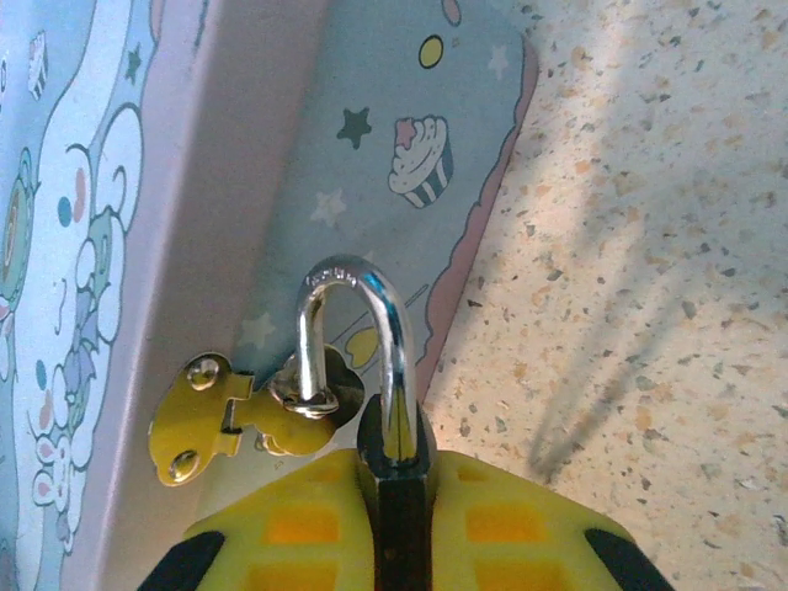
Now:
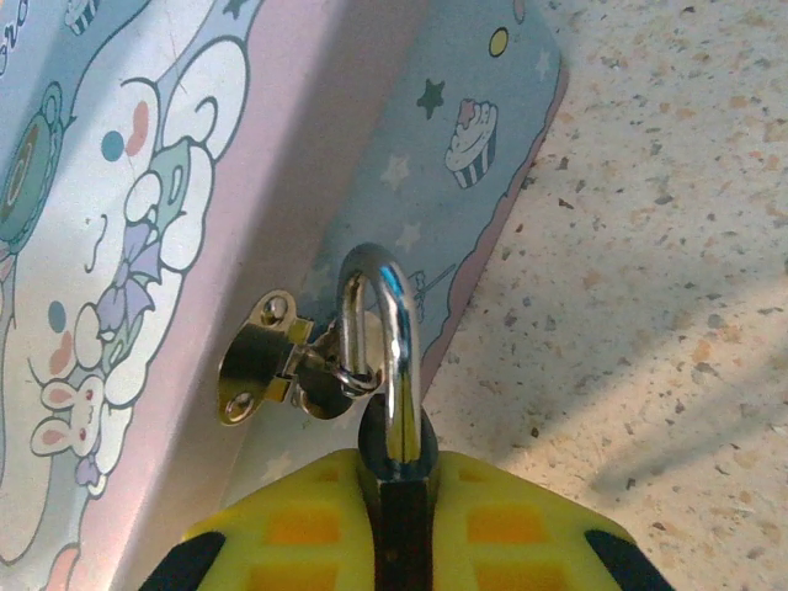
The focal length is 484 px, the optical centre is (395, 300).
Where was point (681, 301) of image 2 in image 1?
[605, 370]
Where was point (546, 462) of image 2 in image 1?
hidden
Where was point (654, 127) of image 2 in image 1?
[522, 210]
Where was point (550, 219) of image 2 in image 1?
[467, 322]
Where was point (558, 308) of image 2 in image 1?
[501, 407]
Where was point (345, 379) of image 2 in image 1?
moved
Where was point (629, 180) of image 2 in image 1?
[519, 265]
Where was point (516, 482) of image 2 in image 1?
on the gripper
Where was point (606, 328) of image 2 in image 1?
[549, 416]
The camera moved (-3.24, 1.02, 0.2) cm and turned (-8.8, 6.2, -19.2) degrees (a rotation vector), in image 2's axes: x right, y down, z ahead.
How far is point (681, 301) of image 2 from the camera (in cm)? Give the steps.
Match in image 1: (605, 370)
Lens distortion: small
Without the rotation = (605, 370) rotated by (8.8, -6.2, 19.2) degrees = (522, 348)
Disparity in x = 522 - 681 = -159 px
Pixels from centre = 522 - 395 = 127 px
Depth = (focal length · move right - pixels from centre · move ahead) / disparity = (484 · (-3.24) - 127 · 0.2) / (-159) = (-1568.16 - 25.4) / (-159) = -1593.56 / (-159) = 10.0 cm
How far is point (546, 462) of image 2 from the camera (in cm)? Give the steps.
Match in image 1: hidden, so can't triangulate
Depth ≈ 11.0 cm
